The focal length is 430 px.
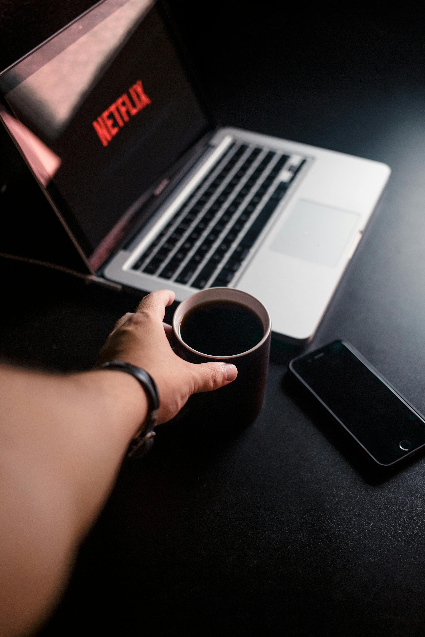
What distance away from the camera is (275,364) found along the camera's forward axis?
0.63 meters

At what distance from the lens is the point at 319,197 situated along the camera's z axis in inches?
31.9

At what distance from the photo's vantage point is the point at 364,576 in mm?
448

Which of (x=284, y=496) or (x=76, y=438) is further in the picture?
(x=284, y=496)

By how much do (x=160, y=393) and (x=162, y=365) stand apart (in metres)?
0.03

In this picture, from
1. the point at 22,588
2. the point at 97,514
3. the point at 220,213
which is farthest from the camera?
the point at 220,213

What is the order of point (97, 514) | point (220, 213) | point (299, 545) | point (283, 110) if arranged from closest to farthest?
point (97, 514) → point (299, 545) → point (220, 213) → point (283, 110)

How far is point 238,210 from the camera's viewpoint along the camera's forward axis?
0.78 m

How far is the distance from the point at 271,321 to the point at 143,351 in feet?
0.53

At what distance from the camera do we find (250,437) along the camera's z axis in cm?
56

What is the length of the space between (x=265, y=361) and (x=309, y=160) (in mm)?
574

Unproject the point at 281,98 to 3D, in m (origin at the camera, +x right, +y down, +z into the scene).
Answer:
(0.17, -0.55, 1.09)

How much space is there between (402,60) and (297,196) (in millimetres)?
577

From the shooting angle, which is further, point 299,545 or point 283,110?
point 283,110

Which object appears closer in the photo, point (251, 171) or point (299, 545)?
point (299, 545)

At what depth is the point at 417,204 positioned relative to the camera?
0.83 metres

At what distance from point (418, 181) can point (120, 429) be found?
80 cm

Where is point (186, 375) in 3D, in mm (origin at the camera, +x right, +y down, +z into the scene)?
(-25, 54, 411)

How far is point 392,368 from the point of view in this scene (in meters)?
0.61

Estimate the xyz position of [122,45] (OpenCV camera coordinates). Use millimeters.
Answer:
(-150, -456, 725)

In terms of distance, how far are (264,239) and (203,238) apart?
0.10 meters

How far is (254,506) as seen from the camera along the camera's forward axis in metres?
0.50

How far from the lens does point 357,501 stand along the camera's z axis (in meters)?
0.50
